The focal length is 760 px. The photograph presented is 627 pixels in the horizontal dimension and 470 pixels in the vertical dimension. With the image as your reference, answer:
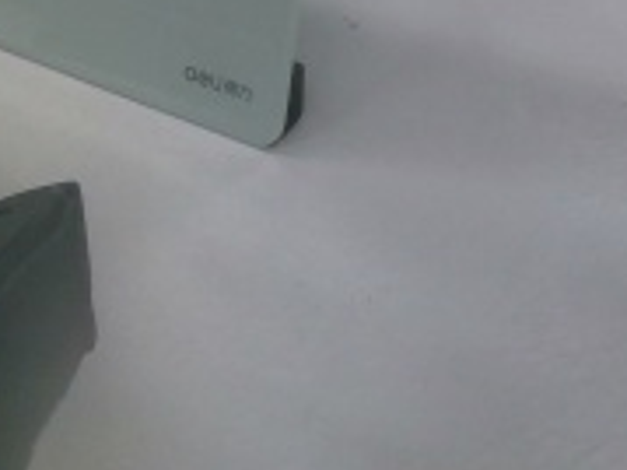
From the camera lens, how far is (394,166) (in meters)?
0.196

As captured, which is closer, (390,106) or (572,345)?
(572,345)

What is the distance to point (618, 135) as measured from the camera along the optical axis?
19.6cm

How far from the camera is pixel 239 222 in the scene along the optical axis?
188 mm

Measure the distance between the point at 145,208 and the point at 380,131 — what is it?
0.065 meters

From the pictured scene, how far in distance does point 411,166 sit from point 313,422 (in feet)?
0.240

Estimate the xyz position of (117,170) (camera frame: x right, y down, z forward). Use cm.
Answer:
(-5.1, -1.7, 20.2)

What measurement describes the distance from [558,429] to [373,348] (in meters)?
0.040

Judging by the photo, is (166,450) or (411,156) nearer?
(166,450)

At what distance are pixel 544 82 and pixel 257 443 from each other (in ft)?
0.424

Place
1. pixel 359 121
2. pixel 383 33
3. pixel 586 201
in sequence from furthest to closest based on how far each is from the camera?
pixel 383 33 → pixel 359 121 → pixel 586 201

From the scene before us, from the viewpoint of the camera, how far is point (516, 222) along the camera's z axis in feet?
0.590

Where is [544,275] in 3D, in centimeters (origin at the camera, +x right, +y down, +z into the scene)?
(5.2, 0.9, 17.0)

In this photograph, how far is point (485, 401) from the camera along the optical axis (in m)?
0.152

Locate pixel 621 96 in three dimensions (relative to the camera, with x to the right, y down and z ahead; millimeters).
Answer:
(86, -39, 206)

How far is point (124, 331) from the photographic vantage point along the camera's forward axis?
0.170 metres

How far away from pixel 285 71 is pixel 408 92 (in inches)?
1.64

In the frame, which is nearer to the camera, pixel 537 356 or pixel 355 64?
pixel 537 356

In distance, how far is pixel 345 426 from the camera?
15.2 cm

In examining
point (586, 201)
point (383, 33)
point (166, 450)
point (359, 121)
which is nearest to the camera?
point (166, 450)

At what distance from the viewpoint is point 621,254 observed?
0.565 ft

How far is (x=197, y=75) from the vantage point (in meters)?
0.205

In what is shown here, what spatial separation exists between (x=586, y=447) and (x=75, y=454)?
0.098m
